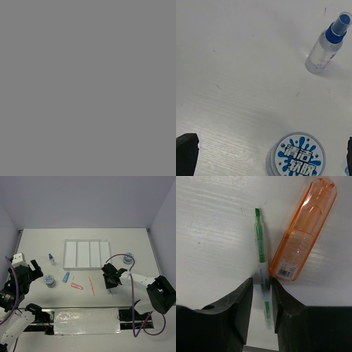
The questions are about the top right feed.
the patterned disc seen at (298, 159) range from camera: 31.3 centimetres
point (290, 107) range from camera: 40.5 centimetres
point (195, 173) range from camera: 36.2 centimetres
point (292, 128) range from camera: 39.5 centimetres
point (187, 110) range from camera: 38.9 centimetres
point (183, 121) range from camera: 38.3 centimetres
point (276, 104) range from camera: 40.5 centimetres
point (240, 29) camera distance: 43.9 centimetres
